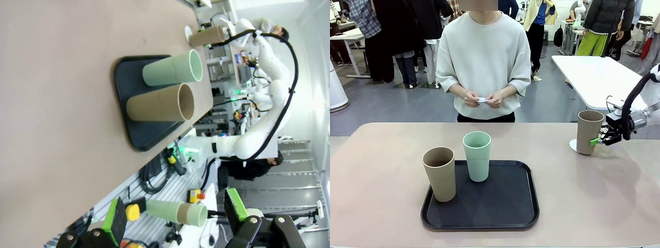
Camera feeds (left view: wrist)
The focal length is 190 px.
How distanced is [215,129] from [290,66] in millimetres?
3247

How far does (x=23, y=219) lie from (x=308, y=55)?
5.441 meters

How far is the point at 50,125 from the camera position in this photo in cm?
30.3

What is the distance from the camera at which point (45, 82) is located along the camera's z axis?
0.958ft

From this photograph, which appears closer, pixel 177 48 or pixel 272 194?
pixel 177 48

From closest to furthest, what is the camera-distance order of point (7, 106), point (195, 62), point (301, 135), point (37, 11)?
point (7, 106) → point (37, 11) → point (195, 62) → point (301, 135)

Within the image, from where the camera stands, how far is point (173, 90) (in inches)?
15.49

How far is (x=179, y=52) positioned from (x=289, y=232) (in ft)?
2.546

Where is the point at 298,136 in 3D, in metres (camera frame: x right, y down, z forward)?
(3.835, 0.278, 4.480)

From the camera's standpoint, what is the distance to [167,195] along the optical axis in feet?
2.943

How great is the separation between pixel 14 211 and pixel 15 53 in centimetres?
27.2

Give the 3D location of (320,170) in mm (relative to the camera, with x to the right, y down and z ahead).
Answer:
(3633, 1011, 3239)

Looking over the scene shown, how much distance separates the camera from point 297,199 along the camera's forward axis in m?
2.888

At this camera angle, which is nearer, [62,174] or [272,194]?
[62,174]

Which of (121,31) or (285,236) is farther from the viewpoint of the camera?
(121,31)

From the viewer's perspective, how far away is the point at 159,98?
410mm

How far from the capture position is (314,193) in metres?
2.793

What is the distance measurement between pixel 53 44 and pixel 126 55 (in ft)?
0.710

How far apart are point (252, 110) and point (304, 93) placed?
2903 millimetres

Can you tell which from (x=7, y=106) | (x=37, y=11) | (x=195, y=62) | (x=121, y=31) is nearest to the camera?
(x=7, y=106)

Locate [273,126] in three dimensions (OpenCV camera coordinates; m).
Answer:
(0.519, -0.003, 0.806)

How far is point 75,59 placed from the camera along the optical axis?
13.74 inches

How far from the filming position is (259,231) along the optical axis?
8.2 cm
